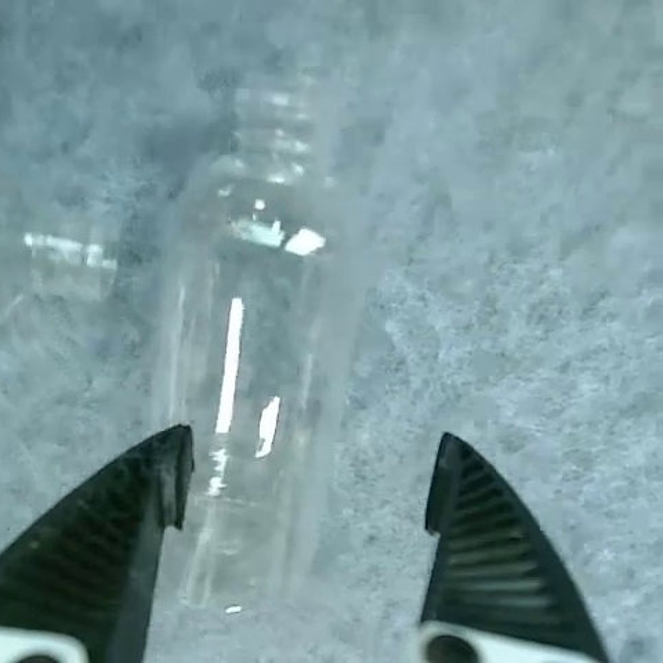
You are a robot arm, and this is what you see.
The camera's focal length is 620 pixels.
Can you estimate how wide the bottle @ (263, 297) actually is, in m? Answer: 0.05 m
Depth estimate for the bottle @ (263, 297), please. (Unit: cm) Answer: 15 cm
